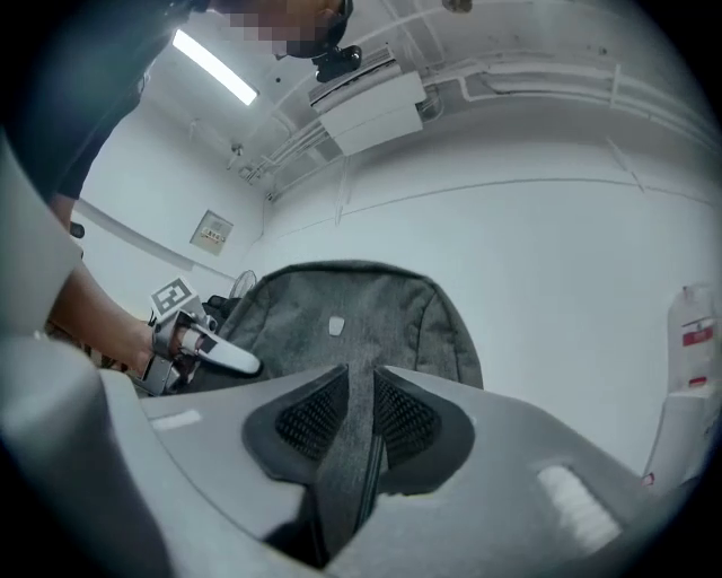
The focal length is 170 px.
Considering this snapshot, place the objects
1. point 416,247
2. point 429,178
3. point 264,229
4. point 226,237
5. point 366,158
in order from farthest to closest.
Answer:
point 264,229
point 226,237
point 366,158
point 429,178
point 416,247

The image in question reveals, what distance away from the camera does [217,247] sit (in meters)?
1.896

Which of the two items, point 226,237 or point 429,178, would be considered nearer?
point 429,178

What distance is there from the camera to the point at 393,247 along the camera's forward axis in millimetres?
1058

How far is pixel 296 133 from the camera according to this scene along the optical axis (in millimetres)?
1485

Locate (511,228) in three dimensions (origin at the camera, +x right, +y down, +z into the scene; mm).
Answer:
(784, -278, 697)

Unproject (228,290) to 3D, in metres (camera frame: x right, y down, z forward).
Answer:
(-1.875, 0.126, 2.046)

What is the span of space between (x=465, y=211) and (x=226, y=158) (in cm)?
307.7

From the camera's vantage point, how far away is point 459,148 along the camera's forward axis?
40.23 inches

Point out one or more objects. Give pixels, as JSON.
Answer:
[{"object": "bag", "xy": [355, 419]}]

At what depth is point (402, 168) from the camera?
1275 mm

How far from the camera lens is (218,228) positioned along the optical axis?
189.0 cm

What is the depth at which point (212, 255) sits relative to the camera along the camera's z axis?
6.075 ft

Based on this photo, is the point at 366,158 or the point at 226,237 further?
the point at 226,237

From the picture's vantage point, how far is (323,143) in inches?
66.10

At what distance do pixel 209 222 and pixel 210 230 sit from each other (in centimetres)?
11.1

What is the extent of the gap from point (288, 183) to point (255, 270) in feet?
4.462

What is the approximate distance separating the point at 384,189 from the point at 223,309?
1.429m
